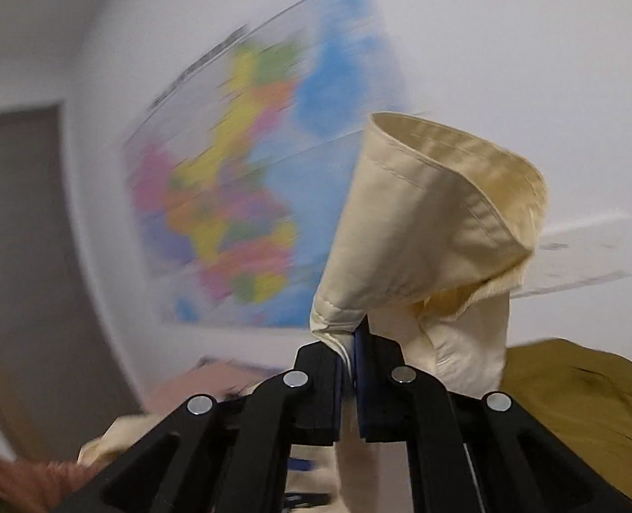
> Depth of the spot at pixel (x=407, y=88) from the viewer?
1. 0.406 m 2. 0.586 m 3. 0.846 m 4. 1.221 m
1
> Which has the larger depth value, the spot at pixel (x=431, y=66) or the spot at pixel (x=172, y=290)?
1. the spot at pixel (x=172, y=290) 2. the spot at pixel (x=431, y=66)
1
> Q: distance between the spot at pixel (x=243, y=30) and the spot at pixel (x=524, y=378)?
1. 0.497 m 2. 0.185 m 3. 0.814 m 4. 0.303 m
3
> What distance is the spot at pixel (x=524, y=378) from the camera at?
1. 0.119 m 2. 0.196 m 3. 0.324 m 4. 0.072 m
3
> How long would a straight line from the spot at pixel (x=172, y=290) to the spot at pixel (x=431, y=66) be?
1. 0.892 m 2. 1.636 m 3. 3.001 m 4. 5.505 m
1
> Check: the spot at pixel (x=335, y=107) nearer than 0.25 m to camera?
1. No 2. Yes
1
